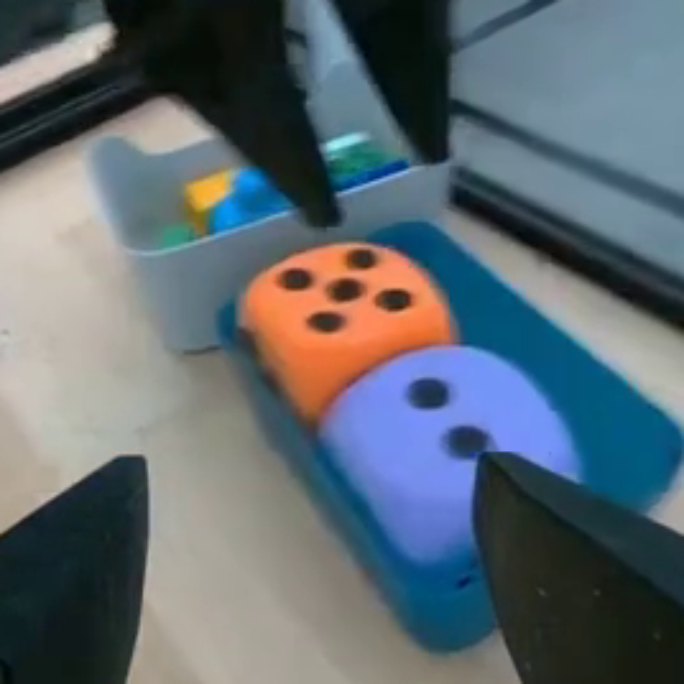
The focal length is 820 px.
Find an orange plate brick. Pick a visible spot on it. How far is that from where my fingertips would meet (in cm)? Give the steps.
Where the fingertips would meet: at (307, 484), depth ≈ 10.9 cm
Orange plate brick: at (345, 304), depth ≈ 36.4 cm
Ahead = object depth − fingertip depth = 36.4 − 10.9 = 25.5 cm
Right of the fingertips ≈ 4.2 cm
Down from the fingertips ≈ -3.6 cm
Straight-line distance = √(ahead² + right² + down²) = √(25.5² + 4.2² + (-3.6)²) = 26.1 cm
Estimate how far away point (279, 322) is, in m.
0.365
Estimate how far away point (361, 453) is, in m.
0.311
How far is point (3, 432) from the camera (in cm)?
45.7
